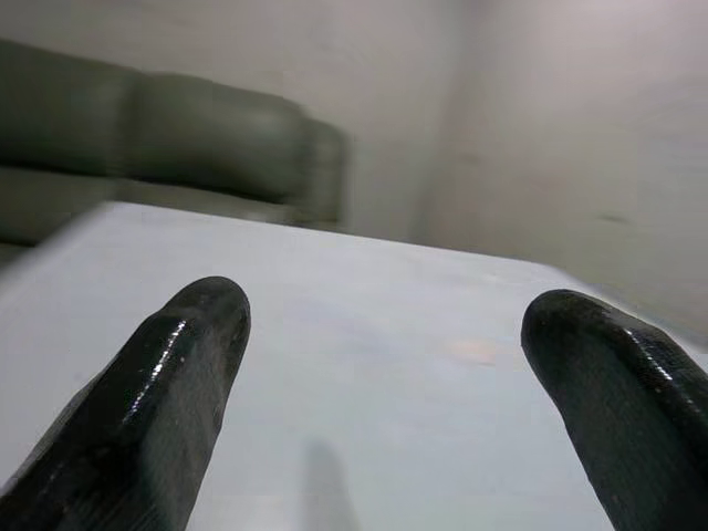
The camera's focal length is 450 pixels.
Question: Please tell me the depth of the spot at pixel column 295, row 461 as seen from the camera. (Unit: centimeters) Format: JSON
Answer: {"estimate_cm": 23.3}

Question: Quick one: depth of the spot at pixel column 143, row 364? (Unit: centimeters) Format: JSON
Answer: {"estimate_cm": 6.4}

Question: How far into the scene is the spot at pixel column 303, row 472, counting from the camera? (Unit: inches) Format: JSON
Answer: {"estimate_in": 8.9}

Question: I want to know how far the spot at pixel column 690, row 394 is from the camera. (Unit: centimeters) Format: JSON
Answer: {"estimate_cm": 6.2}

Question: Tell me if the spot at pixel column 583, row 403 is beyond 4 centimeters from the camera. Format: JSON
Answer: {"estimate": true}

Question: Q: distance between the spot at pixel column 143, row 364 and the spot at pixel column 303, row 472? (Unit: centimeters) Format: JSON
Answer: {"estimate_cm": 18.6}

